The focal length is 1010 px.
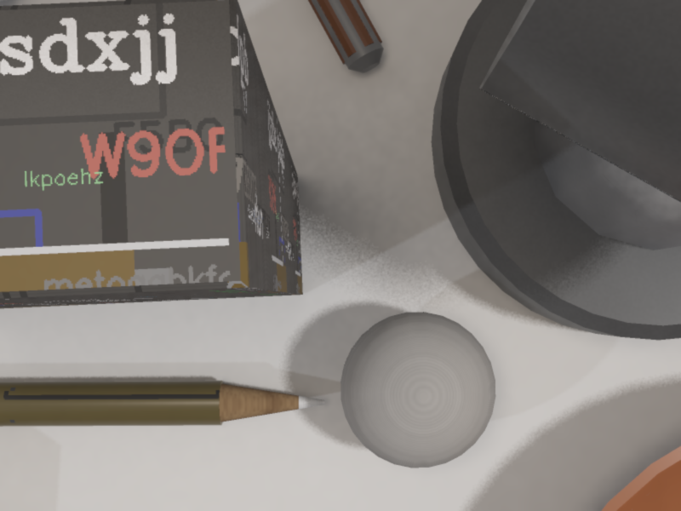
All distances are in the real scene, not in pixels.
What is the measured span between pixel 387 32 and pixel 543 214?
0.08m

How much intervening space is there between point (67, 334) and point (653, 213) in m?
0.17

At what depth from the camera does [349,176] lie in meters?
0.30

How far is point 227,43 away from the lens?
123 mm

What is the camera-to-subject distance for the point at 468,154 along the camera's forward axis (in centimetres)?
26.9

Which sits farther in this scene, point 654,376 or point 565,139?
point 654,376

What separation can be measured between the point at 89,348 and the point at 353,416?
86 mm

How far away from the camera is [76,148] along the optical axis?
0.12 metres

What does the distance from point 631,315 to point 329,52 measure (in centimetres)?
11.8

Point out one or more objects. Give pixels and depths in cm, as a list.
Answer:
- ball (418, 389): 25.8 cm

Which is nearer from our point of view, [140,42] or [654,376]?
[140,42]

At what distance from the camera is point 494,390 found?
0.894 feet

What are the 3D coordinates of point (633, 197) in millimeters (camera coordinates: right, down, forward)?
(63, -13, 217)

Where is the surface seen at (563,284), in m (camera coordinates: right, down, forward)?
(0.059, 0.008, 0.267)

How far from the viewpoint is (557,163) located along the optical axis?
0.829 feet

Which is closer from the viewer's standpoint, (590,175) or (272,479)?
(590,175)

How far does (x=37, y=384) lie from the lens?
0.29 meters

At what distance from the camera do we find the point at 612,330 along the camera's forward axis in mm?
270
